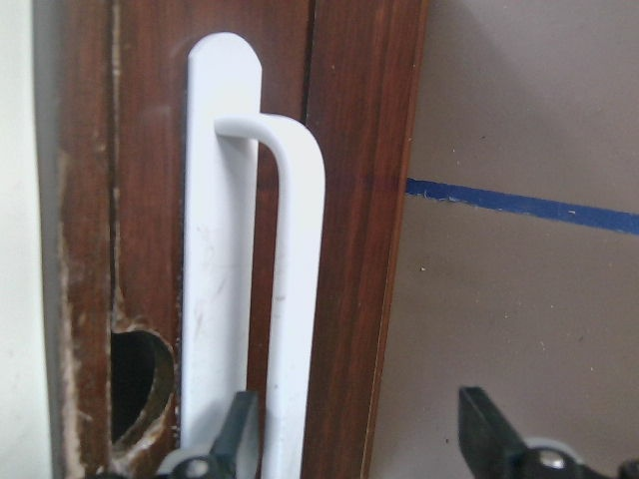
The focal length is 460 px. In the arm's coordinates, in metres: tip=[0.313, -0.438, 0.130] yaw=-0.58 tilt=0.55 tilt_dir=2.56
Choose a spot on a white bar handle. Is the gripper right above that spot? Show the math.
White bar handle: pixel (295, 300)
Going straight down, the gripper lands at: (461, 317)
Error right in the image ≈ -0.002 m
Error up in the image ≈ 0.044 m
Image right, in the arm's axes = (cos(yaw), sin(yaw)) = (cos(-0.58), sin(-0.58)) = (0.836, -0.548)
Image up, in the arm's axes = (-sin(yaw), cos(yaw)) = (0.548, 0.836)
Move = error right × image right + error up × image up = -0.002 × (0.836, -0.548) + 0.044 × (0.548, 0.836) = (0.022, 0.038) m
Target = tip + move = (0.313, -0.438) + (0.022, 0.038) = (0.335, -0.400) m
Length of the move = √(0.022² + 0.038²) = 0.044 m
Lined up (within 0.02 m)? 0.044 ≥ 0.02, so no
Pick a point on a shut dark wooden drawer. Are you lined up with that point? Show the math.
Shut dark wooden drawer: pixel (349, 200)
Going straight down, the gripper lands at: (461, 317)
Error right in the image ≈ -0.034 m
Error up in the image ≈ 0.071 m
Image right, in the arm's axes = (cos(yaw), sin(yaw)) = (cos(-0.58), sin(-0.58)) = (0.836, -0.548)
Image up, in the arm's axes = (-sin(yaw), cos(yaw)) = (0.548, 0.836)
Move = error right × image right + error up × image up = -0.034 × (0.836, -0.548) + 0.071 × (0.548, 0.836) = (0.010, 0.078) m
Target = tip + move = (0.313, -0.438) + (0.010, 0.078) = (0.323, -0.360) m
Length of the move = √(0.010² + 0.078²) = 0.079 m
Lined up (within 0.02 m)? 0.079 ≥ 0.02, so no
